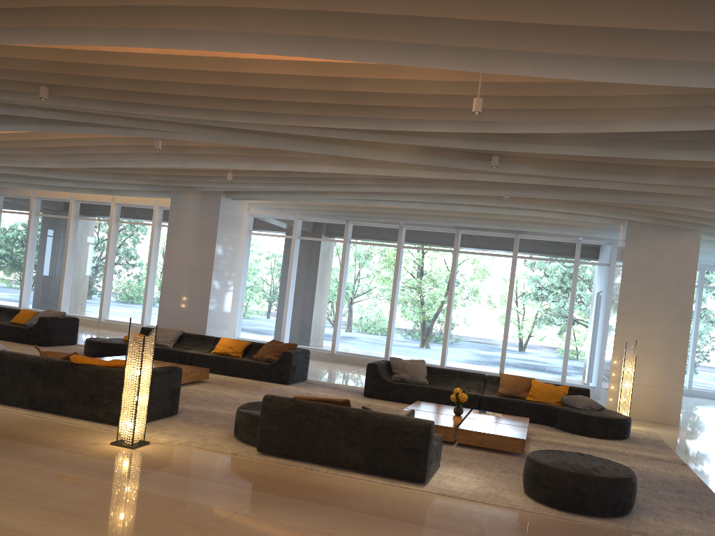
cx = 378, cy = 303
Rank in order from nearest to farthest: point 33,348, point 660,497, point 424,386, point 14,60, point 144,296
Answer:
point 660,497 → point 14,60 → point 424,386 → point 33,348 → point 144,296

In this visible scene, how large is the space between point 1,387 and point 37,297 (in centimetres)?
1268

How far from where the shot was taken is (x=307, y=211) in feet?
50.6

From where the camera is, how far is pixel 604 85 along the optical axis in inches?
227

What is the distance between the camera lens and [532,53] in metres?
4.86

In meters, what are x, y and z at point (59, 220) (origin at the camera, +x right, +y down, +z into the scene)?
(-9.21, -2.41, 17.87)

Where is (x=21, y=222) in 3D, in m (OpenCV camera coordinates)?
(-10.52, -2.38, 18.22)

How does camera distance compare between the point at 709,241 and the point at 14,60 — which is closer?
the point at 14,60

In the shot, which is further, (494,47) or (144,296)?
(144,296)

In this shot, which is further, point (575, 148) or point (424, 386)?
point (424, 386)

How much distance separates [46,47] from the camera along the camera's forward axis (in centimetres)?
680

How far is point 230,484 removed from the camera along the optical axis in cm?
502

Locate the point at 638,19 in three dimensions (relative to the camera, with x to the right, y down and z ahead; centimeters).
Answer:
(178, -194, 424)

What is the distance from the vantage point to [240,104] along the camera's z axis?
7.02m

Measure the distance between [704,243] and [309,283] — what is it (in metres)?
9.09

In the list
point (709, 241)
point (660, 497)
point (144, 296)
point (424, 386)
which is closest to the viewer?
point (660, 497)

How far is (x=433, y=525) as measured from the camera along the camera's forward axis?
460cm

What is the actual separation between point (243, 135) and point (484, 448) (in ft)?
16.4

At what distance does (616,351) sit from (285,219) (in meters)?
8.77

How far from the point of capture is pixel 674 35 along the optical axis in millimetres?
4472

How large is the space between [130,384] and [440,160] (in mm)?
4735

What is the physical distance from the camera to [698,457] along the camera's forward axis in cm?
836

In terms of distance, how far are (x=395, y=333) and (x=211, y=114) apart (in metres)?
8.78
